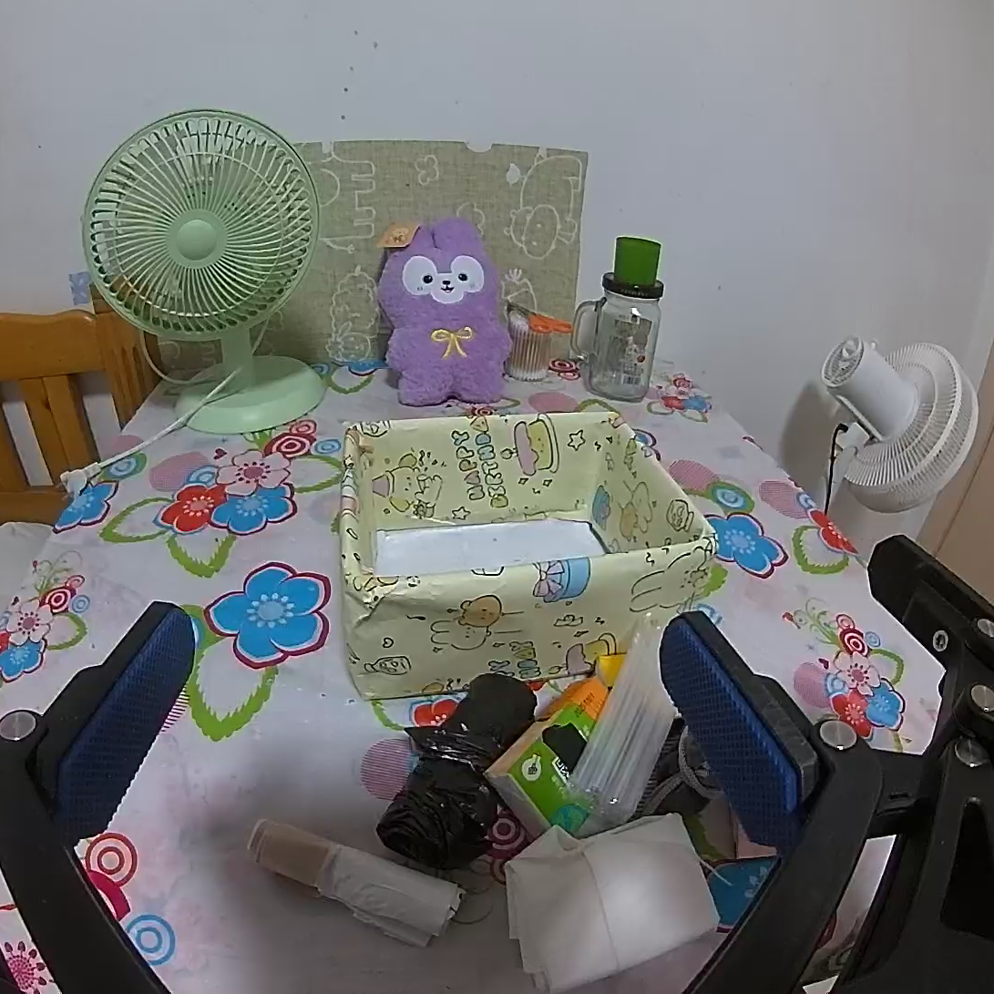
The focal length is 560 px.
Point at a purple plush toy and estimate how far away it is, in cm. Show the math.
Position in the image: (440, 323)
Opposite edges: (388, 321), (502, 305)
Span in the image = √((502 − 388)² + (321 − 305)²) = 115 px
Physical span ≈ 13.0 cm
Distance = focal length × physical span / span in the image = 560 × 13.0 / 115 = 63.3 cm
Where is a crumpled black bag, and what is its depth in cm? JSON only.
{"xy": [450, 790], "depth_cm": 21.8}
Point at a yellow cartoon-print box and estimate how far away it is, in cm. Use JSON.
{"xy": [509, 528], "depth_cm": 41.8}
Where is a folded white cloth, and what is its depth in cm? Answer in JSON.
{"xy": [610, 898], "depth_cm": 16.9}
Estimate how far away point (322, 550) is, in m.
0.41
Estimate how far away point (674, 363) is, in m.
0.77
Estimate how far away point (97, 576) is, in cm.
36.8
